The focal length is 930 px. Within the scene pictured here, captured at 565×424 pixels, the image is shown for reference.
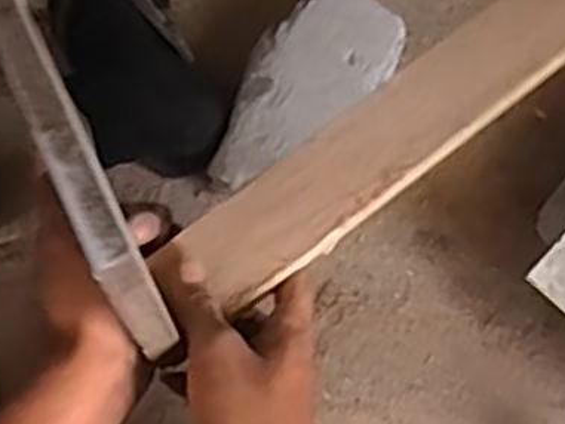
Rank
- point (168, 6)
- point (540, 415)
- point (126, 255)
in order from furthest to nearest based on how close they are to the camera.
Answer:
point (168, 6)
point (540, 415)
point (126, 255)

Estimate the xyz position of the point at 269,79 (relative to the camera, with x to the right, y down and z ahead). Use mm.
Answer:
(-11, -110, 768)

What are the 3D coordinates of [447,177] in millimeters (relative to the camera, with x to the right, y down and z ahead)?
(142, -30, 802)

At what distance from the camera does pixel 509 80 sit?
52.8cm

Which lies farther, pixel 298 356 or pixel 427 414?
pixel 427 414

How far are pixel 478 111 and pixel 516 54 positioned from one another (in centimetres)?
4.5

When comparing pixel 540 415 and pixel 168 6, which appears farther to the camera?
pixel 168 6

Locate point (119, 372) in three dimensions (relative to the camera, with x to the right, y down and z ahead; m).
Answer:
(-0.076, 0.074, 0.452)

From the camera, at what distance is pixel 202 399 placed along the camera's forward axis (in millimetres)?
431

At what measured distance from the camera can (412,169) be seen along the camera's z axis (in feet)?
1.681

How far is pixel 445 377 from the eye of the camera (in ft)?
2.488

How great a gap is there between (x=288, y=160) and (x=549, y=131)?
364 millimetres

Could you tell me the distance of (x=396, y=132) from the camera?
1.692 ft

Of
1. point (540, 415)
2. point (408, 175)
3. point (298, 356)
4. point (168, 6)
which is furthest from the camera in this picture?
point (168, 6)

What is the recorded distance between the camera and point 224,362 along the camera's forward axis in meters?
0.436

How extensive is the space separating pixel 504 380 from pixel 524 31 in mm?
327

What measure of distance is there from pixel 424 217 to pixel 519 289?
0.323 feet

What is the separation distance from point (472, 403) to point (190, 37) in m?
0.393

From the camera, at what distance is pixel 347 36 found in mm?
774

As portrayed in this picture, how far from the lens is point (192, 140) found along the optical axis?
0.810m

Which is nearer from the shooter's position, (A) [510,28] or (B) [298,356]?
(B) [298,356]

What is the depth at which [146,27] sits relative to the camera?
0.791m

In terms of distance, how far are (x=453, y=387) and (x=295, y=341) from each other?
32.6 centimetres
